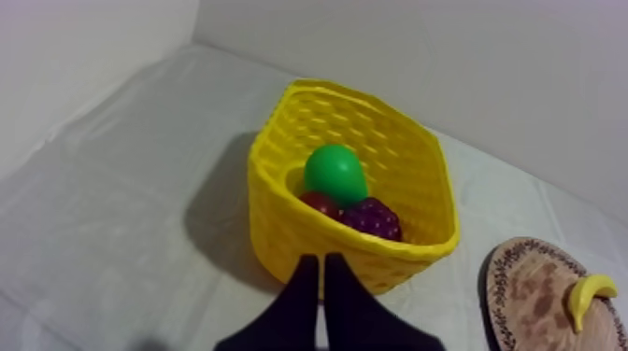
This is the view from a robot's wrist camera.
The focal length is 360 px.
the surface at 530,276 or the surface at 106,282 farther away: surface at 530,276
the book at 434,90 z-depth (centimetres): no book visible
